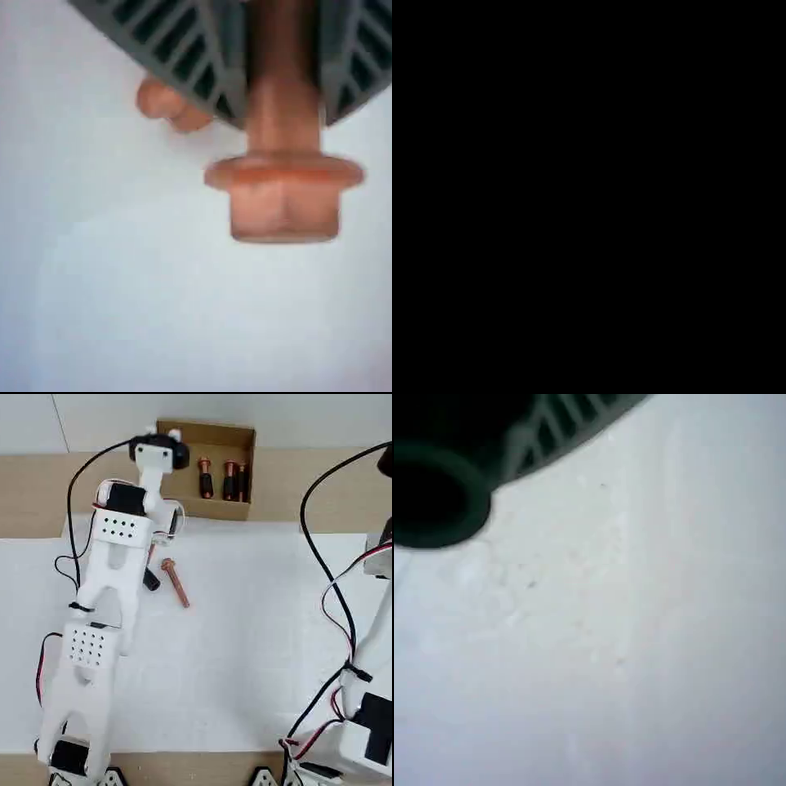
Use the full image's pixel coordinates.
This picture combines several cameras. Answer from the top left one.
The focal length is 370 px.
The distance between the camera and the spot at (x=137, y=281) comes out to 18.4 centimeters.
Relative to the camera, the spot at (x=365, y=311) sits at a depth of 18.7 centimeters.
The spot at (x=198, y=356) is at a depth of 19.0 centimeters.
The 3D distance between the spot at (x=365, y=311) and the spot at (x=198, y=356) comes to 8.7 centimeters.
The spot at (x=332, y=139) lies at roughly 17.5 centimeters from the camera.
